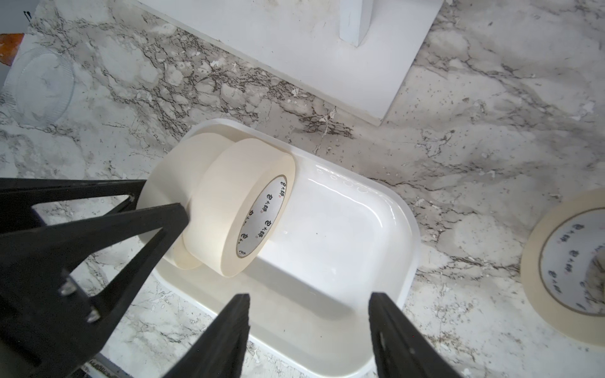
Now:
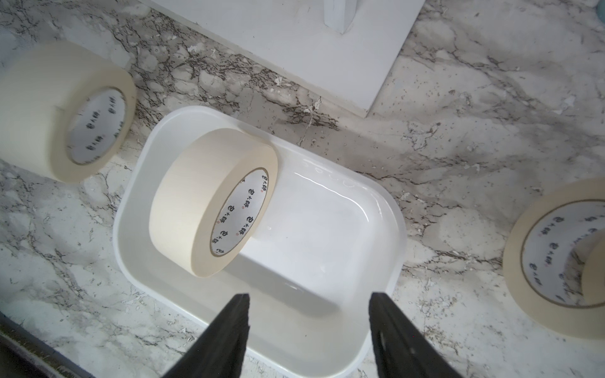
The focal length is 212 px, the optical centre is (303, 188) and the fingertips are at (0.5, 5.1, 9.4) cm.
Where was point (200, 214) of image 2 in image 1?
[232, 218]
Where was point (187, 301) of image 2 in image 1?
[211, 301]
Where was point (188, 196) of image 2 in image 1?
[221, 201]
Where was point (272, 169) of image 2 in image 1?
[290, 176]
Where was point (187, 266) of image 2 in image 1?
[216, 267]
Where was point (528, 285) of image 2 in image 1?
[547, 292]
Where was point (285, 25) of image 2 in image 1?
[302, 40]
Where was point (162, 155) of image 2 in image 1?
[189, 163]
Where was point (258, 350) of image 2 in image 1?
[279, 350]
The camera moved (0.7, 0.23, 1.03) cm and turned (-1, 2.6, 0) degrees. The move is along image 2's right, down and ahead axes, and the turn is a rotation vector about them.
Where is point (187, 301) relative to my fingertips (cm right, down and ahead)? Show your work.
Match in image 1: (211, 301)
Lens distortion: small
Corrected for the turn = (211, 301) rotated by (1, -2.6, 0) degrees = (200, 299)
Shift in x = 200 - 187 = 13 px
Pixels from centre = 200 - 303 = -103 px
Depth = (focal length × move right - pixels from centre × move ahead) / shift = (212 × 0.7 - (-103) × 1.03) / 13 = (148.4 - (-106.09)) / 13 = 254.49 / 13 = 19.6 cm
Right of the camera ≈ -10.7 cm
Down from the camera ≈ 9.9 cm
Offset = (right, down, depth) - fingertips = (-10.7, 9.9, 19.6) - (0.5, 5.1, 9.4) = (-11.2, 4.8, 10.2) cm
Would closing now pinch that exact spot? no
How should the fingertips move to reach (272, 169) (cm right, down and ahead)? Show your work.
Match in image 1: (290, 176)
Lens distortion: small
Corrected for the turn = (290, 176) rotated by (1, -2.6, 0) degrees = (280, 172)
Shift in x = 280 - 272 = 8 px, too small to triangulate
Depth ≈ 20.9 cm
Right of the camera ≈ -3.0 cm
Down from the camera ≈ -1.7 cm
Offset = (right, down, depth) - fingertips = (-3.0, -1.7, 20.9) - (0.5, 5.1, 9.4) = (-3.5, -6.8, 11.5) cm
Would closing now pinch that exact spot? no
